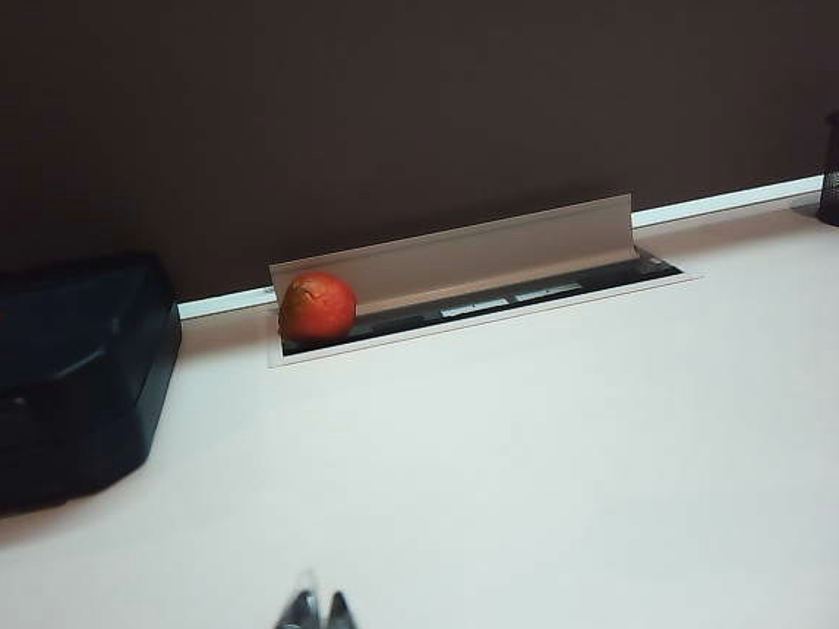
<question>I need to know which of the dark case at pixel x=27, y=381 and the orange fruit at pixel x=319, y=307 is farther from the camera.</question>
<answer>The orange fruit</answer>
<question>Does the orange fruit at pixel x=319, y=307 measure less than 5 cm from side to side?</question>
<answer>No</answer>
